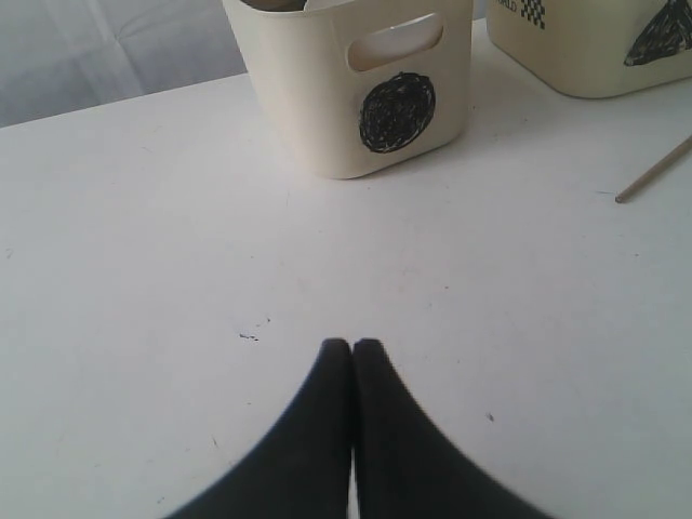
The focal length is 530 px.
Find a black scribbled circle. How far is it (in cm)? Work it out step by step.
Pixel: (397, 110)
Opposite edges: (360, 132), (434, 93)
Size in pixels = √((434 - 360)² + (132 - 93)²) = 84 px
Real size ≈ 6.9 cm
Depth = focal length · real size / size in pixels = 530 · 6.9 / 84 = 43.5 cm
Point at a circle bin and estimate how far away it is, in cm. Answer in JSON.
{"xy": [354, 112], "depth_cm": 41.6}
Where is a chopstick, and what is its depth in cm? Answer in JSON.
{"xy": [664, 164], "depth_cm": 40.9}
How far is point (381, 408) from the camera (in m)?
0.086
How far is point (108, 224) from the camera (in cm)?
48.0
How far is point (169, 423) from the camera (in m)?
0.300
